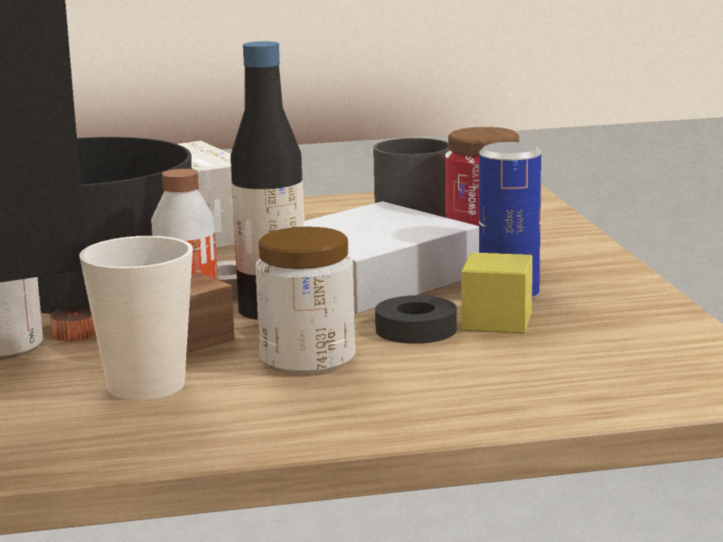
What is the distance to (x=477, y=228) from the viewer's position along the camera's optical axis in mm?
1347

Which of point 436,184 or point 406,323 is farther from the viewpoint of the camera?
point 436,184

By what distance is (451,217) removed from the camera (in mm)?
1378

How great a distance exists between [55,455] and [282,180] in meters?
0.332

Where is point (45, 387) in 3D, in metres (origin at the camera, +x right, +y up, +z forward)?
(-0.240, -0.088, 1.123)

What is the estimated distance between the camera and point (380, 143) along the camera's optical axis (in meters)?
1.471

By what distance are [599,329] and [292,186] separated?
0.921 feet

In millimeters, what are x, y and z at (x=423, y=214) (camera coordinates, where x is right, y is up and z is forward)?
(58, 53, 1392)

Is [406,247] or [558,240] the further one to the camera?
[558,240]

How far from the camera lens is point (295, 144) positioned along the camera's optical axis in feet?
4.048

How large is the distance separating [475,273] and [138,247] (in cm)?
27.5

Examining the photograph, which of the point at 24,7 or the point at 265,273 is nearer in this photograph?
the point at 24,7

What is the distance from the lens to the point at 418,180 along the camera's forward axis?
4.672 ft

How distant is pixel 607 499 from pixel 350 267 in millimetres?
1831

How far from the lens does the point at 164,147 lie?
1.413 meters

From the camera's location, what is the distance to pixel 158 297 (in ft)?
3.493

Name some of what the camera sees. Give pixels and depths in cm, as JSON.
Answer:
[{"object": "cube", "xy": [496, 293], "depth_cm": 120.4}, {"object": "jar", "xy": [305, 300], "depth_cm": 110.9}]

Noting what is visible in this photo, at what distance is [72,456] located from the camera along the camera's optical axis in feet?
3.278
